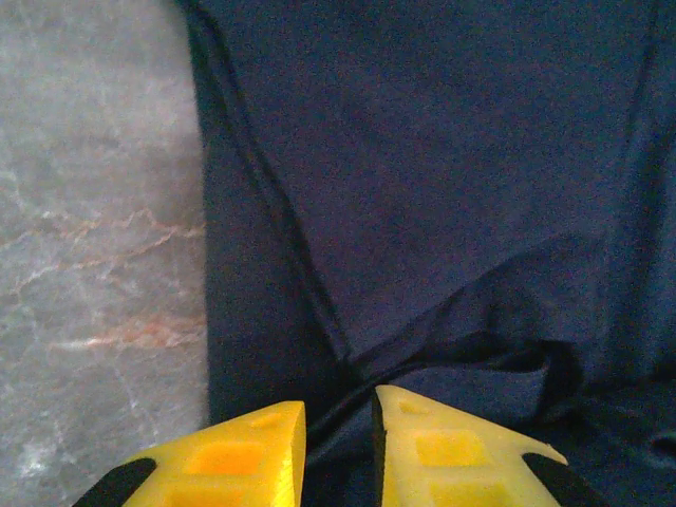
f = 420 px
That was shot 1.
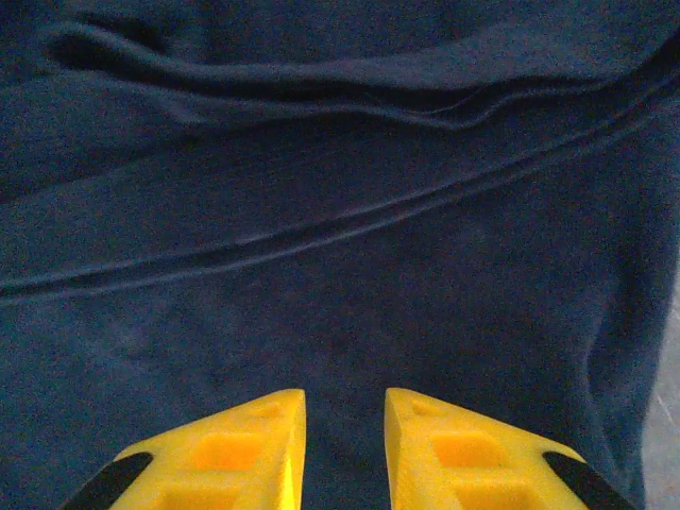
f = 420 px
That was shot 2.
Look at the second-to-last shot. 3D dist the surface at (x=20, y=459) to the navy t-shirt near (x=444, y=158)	15 cm
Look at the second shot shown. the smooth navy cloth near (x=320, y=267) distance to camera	13 cm
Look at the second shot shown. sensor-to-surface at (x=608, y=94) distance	12 cm
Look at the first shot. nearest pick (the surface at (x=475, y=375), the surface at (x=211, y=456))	the surface at (x=211, y=456)
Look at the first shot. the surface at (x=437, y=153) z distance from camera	11 cm
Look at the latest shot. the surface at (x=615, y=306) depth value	12 cm
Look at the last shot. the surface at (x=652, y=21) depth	11 cm
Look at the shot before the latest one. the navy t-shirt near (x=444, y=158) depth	11 cm
